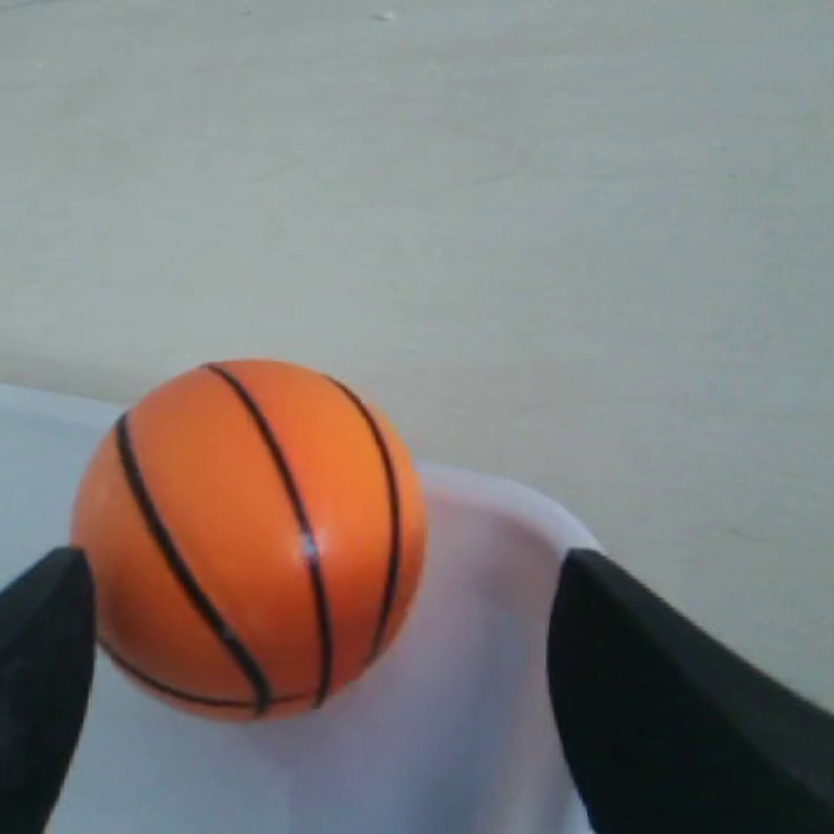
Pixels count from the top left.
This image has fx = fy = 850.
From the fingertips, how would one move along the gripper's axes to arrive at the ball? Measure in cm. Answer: 0.9 cm to the left, 1.9 cm up and 0.8 cm back
